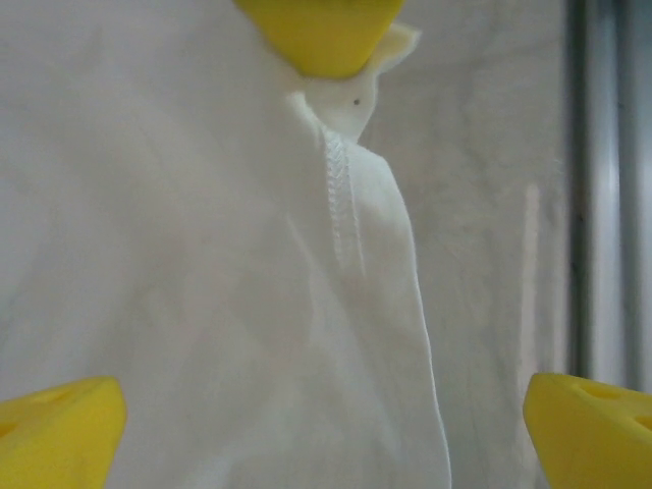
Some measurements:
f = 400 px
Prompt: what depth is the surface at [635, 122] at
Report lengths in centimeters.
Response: 18.3 cm

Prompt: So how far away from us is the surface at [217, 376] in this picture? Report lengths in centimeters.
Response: 18.1 cm

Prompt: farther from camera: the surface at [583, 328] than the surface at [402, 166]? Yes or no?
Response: no

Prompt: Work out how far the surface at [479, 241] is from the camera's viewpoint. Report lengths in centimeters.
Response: 18.2 cm

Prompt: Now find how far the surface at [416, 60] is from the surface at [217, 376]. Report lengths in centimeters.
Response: 19.0 cm

